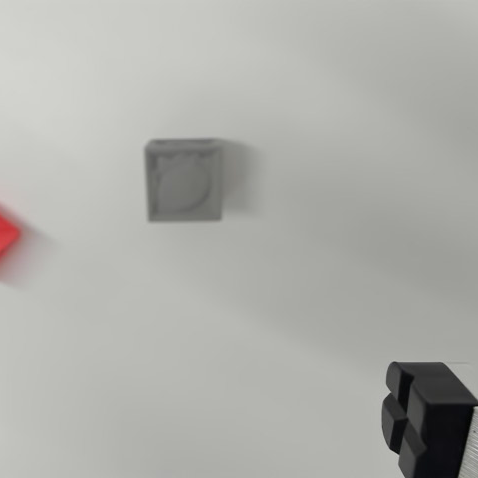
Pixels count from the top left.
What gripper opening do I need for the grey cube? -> Approximately 5.2 cm
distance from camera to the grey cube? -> Approximately 35.4 cm
